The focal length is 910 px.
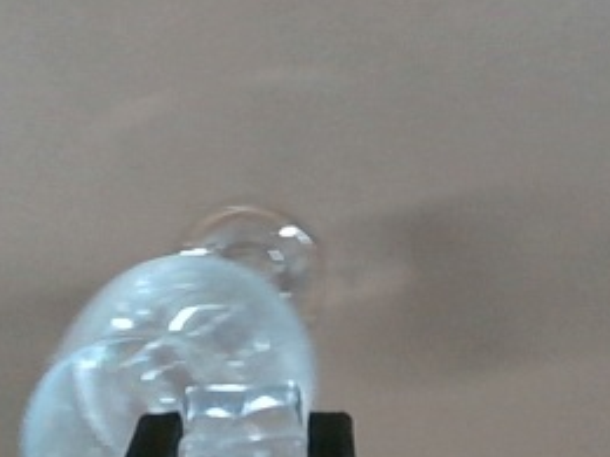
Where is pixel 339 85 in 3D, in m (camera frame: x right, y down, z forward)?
(0.015, -0.065, 0.407)

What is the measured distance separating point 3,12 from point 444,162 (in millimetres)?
215

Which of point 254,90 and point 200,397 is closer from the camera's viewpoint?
point 200,397

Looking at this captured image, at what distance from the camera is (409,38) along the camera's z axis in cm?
40.2

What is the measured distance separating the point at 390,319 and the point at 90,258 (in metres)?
0.143

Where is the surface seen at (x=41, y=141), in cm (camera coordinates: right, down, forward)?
(-12.3, -4.1, 42.2)

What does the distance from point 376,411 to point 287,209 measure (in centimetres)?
10.3

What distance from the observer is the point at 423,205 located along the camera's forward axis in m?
0.414

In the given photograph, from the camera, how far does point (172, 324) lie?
239 mm

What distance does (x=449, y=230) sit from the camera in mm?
416

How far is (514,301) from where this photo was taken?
16.51 inches

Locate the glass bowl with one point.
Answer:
[111, 387]

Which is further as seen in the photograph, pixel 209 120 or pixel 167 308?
pixel 209 120

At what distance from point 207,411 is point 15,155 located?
0.910ft

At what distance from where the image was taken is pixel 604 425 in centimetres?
42.7

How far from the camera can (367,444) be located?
0.435 m

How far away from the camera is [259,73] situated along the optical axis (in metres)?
0.409
